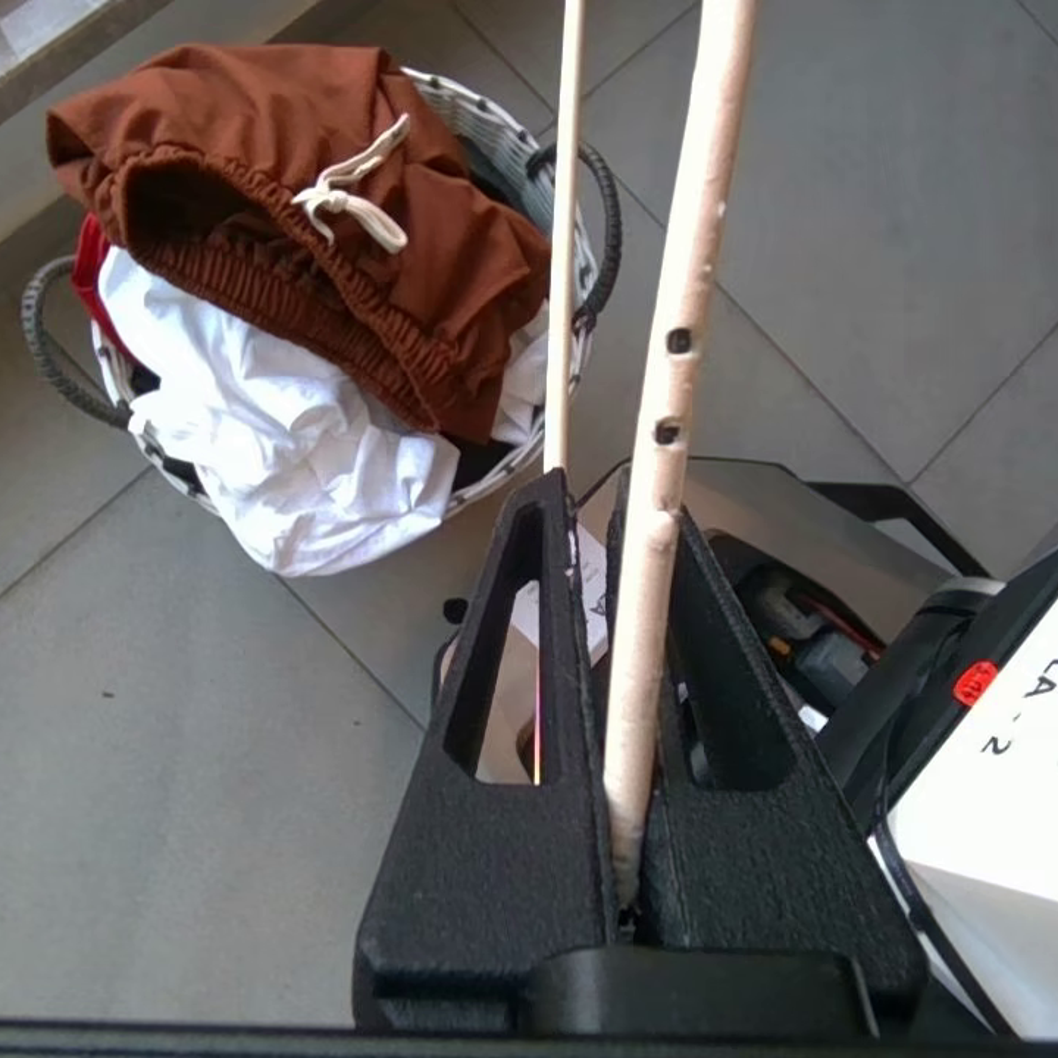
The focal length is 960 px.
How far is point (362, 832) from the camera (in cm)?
100.3
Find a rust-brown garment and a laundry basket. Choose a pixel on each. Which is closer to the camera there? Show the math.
Rust-brown garment: at (187, 149), depth ≈ 56.3 cm
Laundry basket: at (500, 141), depth ≈ 74.5 cm
Comparison: 56.3 < 74.5
Closer: rust-brown garment
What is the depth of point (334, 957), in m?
0.984
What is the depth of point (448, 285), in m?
0.644
